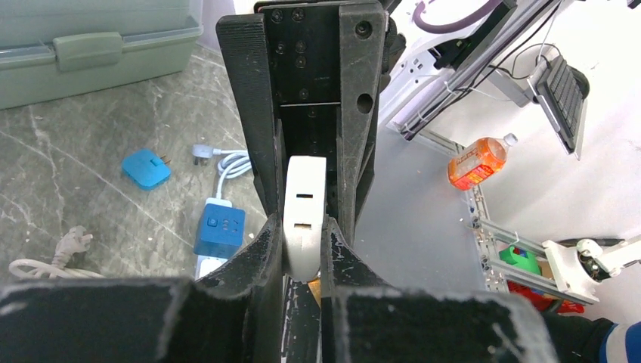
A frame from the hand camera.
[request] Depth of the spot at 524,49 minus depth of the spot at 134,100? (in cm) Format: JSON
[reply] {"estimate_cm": 16.9}
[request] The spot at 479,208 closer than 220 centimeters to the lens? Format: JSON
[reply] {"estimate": true}
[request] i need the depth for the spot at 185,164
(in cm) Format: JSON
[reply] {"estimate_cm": 59.2}
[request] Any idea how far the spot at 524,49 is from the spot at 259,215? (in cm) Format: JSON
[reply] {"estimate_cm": 73.9}
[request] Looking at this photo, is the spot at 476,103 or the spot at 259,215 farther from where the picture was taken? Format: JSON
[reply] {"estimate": "spot at 476,103"}
